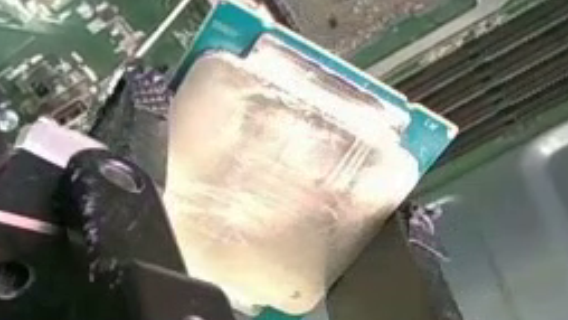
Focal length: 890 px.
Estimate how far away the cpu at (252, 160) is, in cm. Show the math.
Actual size ≈ 4.1 cm
Endpoints: (168, 109), (371, 232)
Size in the image = √((371 - 168)² + (232 - 109)²) = 237 px
Depth = focal length · actual size / size in the image = 890 · 4.1 / 237 = 15.4 cm
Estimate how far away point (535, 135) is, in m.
0.323
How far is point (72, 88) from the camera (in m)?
0.316
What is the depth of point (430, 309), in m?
0.130
